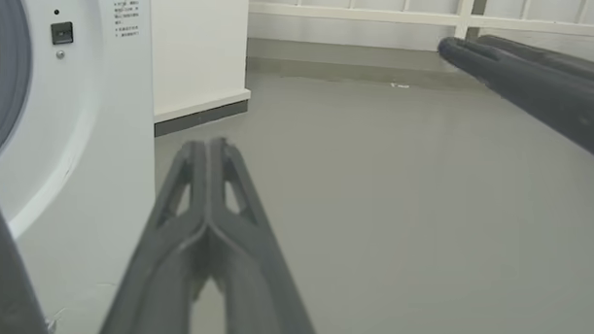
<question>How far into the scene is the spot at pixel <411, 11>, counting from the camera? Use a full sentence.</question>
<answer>Judging by eye, the spot at pixel <411, 11> is 1970 mm from the camera.</answer>
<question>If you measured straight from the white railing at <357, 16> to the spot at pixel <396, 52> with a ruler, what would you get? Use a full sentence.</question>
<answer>The vector from the white railing at <357, 16> to the spot at pixel <396, 52> has a length of 246 mm.</answer>
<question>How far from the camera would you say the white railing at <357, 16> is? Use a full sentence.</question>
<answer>The z-distance from the camera to the white railing at <357, 16> is 1962 mm.</answer>
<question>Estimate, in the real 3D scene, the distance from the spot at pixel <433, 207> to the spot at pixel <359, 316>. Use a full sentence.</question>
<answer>Taking depth into account, the spot at pixel <433, 207> and the spot at pixel <359, 316> are 409 mm apart.</answer>
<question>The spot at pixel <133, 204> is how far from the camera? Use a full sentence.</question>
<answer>Seen from the camera, the spot at pixel <133, 204> lies at a depth of 599 mm.</answer>
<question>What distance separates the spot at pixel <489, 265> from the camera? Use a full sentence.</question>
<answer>Judging by eye, the spot at pixel <489, 265> is 1001 mm from the camera.</answer>
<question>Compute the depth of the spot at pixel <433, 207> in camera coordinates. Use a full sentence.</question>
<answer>The distance from the camera to the spot at pixel <433, 207> is 1164 mm.</answer>
